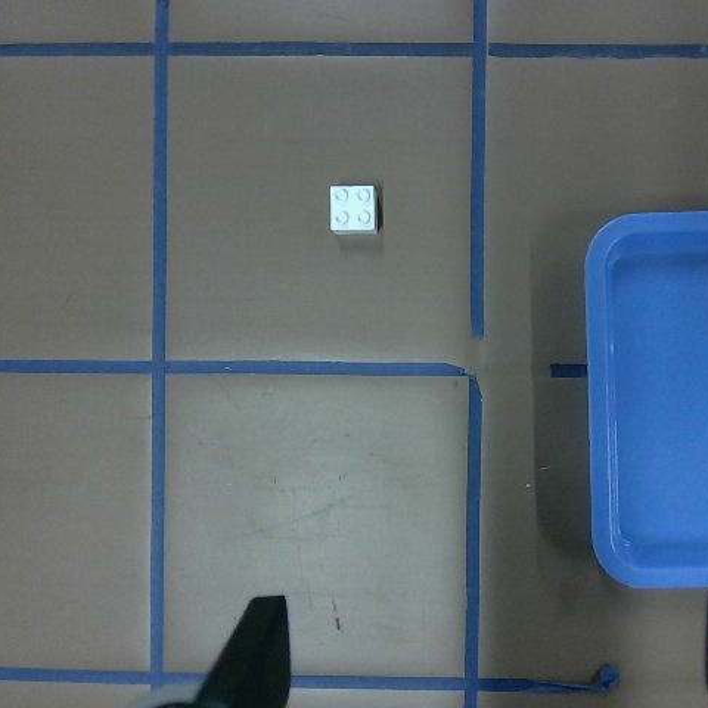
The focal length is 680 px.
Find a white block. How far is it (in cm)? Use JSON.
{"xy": [353, 202], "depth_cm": 50.4}
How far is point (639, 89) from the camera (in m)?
0.512
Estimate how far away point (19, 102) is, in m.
0.522
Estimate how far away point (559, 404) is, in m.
0.516
